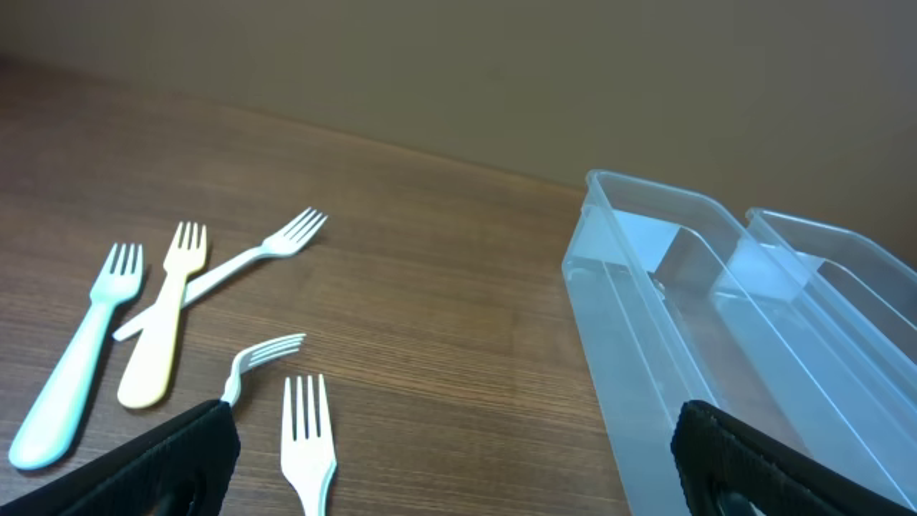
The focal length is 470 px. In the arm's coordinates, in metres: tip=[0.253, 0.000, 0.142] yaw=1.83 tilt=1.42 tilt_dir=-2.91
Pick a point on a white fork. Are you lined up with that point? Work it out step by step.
White fork: at (305, 439)
Spot straight below the gripper: below the picture
Offset right in the picture ≈ -0.047 m
Offset up in the picture ≈ 0.090 m
Picture right, in the arm's axes = (cos(yaw), sin(yaw)) = (cos(1.83), sin(1.83)) = (-0.256, 0.967)
Picture up, in the arm's axes = (-sin(yaw), cos(yaw)) = (-0.967, -0.256)
Move = offset right × picture right + offset up × picture up = -0.047 × (-0.256, 0.967) + 0.090 × (-0.967, -0.256) = (-0.075, -0.068) m
Target = tip + move = (0.253, 0.000) + (-0.075, -0.068) = (0.178, -0.068) m
Distance to move = √((-0.075)² + (-0.068)²) = 0.101 m
Lined up (within 0.02 m)? 0.101 ≥ 0.02, so no
